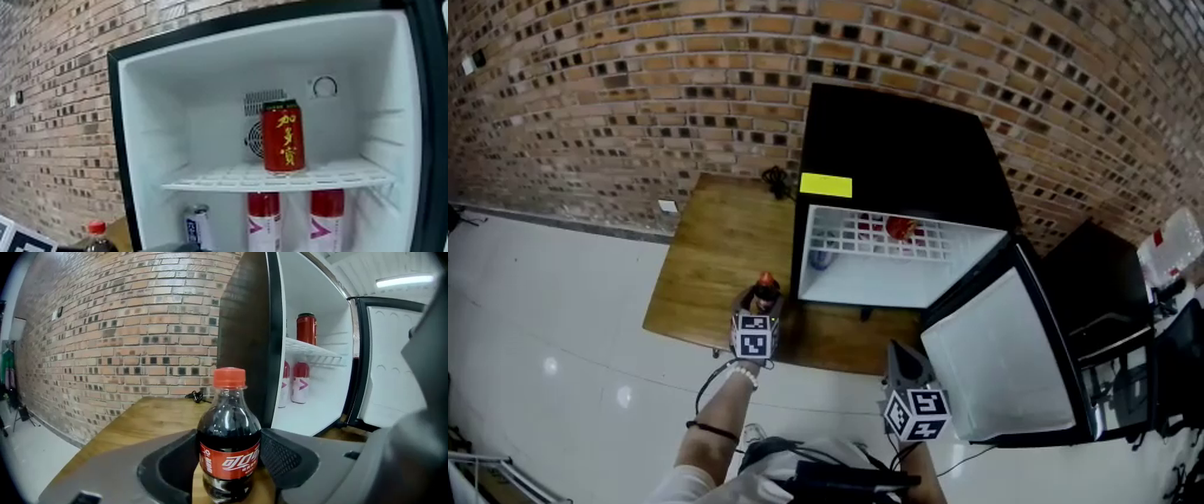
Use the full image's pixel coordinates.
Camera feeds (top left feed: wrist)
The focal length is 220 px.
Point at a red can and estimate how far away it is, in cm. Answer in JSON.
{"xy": [283, 135], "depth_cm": 31.5}
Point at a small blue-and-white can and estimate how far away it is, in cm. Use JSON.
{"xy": [200, 229], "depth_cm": 38.9}
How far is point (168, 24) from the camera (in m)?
0.827
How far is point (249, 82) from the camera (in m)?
0.450
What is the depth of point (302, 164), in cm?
32.3
